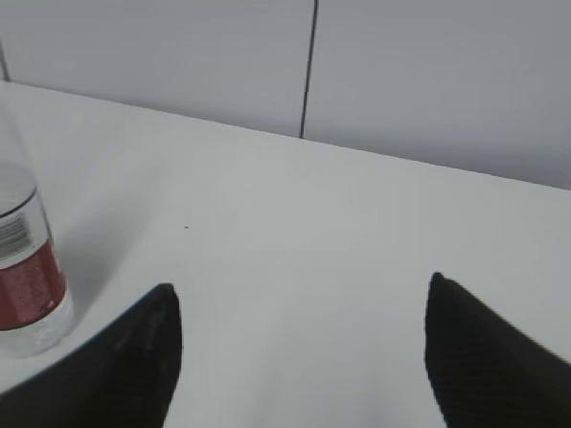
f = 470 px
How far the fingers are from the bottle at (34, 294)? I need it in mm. 244 millimeters
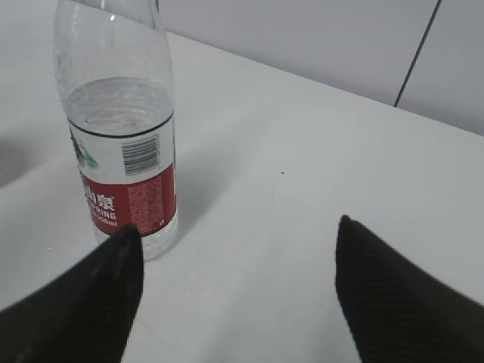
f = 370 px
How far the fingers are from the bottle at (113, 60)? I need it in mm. 122 millimeters
